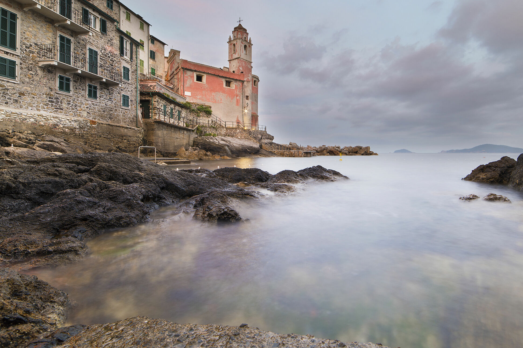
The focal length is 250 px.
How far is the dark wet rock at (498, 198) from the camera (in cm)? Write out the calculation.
Endpoints: (483, 198), (510, 200)
True size ≈ 48.9 cm
Apparent size = sqrt((510 - 483)^2 + (200 - 198)^2) = 27 px
Distance = focal length * true size / apparent size = 250 * 48.9 / 27 = 452.8 cm
